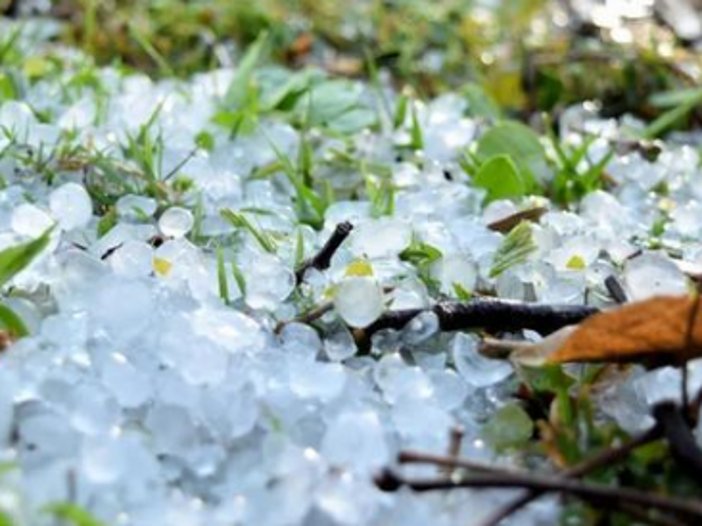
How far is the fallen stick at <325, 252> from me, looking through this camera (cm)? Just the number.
34.9
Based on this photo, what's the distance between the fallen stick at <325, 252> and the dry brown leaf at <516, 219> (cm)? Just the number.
6.4
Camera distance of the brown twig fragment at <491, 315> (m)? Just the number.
0.333
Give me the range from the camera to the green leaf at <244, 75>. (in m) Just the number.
0.480
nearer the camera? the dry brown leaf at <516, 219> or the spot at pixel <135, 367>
spot at pixel <135, 367>
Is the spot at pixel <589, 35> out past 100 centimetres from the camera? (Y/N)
N
